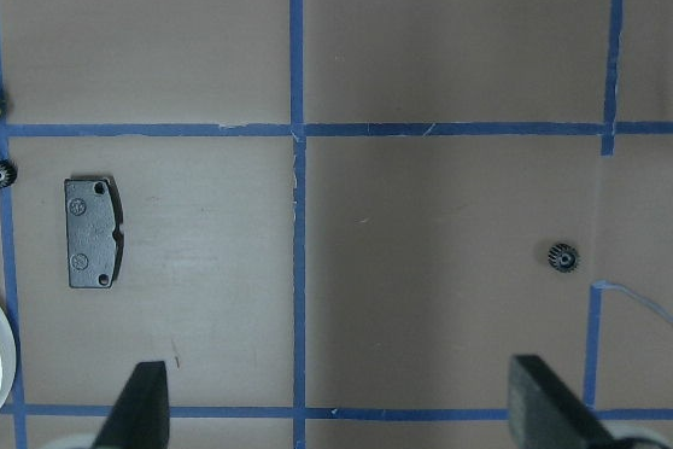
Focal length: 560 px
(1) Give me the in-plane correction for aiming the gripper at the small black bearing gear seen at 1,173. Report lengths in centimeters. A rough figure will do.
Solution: That's 24 centimetres to the left and 2 centimetres up.
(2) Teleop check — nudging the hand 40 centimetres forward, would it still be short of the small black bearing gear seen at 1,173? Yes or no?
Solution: no
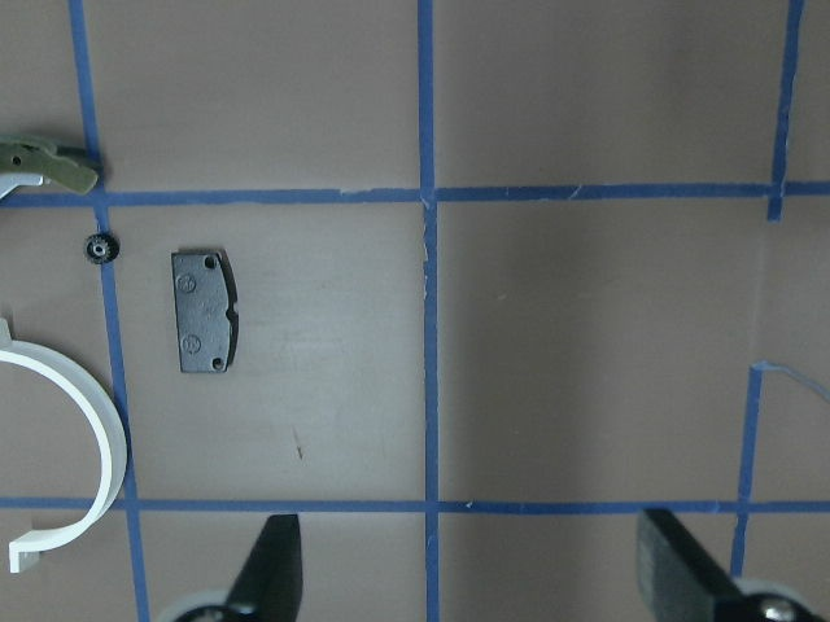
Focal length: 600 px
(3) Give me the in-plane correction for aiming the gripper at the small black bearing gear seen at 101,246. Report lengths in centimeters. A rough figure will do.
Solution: That's 24 centimetres to the left and 8 centimetres up.
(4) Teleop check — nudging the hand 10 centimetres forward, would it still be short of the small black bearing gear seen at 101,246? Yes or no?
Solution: yes
